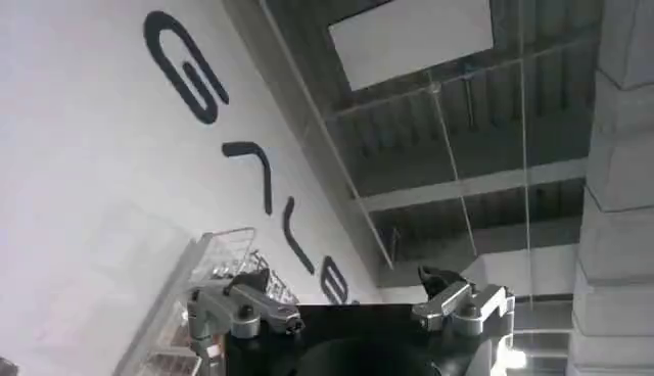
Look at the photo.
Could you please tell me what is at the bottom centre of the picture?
A black and silver gripper
depth of point <492, 143>
About 2.1 m from the camera.
Depth-wise, how much farther is the bright rectangular panel seen at <415, 41> than the pale wall seen at <93, 183>?
It's 0.7 m deeper.
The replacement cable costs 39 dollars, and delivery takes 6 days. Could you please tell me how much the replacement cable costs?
The replacement cable costs 39 dollars.
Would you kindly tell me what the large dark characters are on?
The pale wall
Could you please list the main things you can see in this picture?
Wall with dark lettering, ceiling, pale panel, wire rack, gripper
distance from camera to the dark ribbed ceiling seen at <480, 133>?
2.1 m from the camera.
